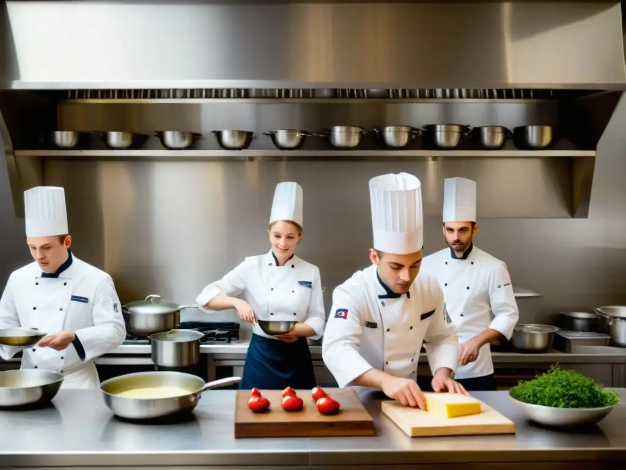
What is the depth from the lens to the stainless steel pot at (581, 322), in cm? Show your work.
Edges: (558, 321), (599, 321)
True size across the view ≈ 26.0 cm
Size in the image = 599 - 558 = 41 px
Focal length ≈ 640 px
Distance = focal length · true size / size in the image = 640 · 26.0 / 41 = 405.9 cm
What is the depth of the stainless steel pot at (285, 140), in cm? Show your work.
Edges: (264, 134), (313, 134)
True size across the view ≈ 30.0 cm
Size in the image = 313 - 264 = 49 px
Distance = focal length · true size / size in the image = 640 · 30.0 / 49 = 391.8 cm
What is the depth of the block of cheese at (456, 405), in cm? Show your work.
Edges: (426, 404), (481, 406)
True size across the view ≈ 16.7 cm
Size in the image = √((481 - 426)² + (406 - 404)²) = 55 px
Distance = focal length · true size / size in the image = 640 · 16.7 / 55 = 194.3 cm
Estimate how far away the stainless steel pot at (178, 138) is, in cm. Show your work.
Edges: (155, 135), (201, 135)
True size across the view ≈ 28.5 cm
Size in the image = 201 - 155 = 46 px
Distance = focal length · true size / size in the image = 640 · 28.5 / 46 = 396.5 cm
